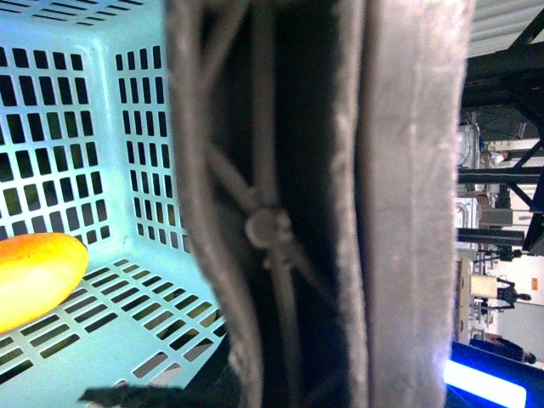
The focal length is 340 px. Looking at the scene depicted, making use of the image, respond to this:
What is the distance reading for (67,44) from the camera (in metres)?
0.273

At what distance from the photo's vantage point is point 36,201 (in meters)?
0.275

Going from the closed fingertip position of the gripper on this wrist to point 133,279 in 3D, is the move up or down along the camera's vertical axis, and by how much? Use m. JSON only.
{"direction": "down", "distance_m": 0.044}

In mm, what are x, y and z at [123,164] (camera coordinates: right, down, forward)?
(-142, -42, 324)

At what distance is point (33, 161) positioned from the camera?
0.269 m

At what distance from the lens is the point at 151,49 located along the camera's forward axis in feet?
0.880

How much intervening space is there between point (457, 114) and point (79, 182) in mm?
312

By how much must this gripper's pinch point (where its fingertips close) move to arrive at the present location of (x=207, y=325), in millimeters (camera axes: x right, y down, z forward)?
(-59, 71, 164)

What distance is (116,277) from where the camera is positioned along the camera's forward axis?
1.036 ft

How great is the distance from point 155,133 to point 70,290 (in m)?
0.143

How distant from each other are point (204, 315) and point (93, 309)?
9.0cm

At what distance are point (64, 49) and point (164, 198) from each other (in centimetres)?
14.4

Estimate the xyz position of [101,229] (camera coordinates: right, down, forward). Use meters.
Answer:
(-0.165, 0.021, 0.327)

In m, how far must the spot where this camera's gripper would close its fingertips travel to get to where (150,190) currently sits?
0.250

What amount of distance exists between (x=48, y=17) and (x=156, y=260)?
0.215 metres

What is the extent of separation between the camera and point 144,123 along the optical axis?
0.299m

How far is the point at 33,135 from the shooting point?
10.47 inches

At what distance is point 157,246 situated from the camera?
33.3cm

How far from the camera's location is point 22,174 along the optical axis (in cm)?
26.5

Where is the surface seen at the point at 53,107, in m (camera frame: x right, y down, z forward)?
(-0.178, -0.082, 0.274)

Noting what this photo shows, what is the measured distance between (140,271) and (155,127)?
0.138 metres
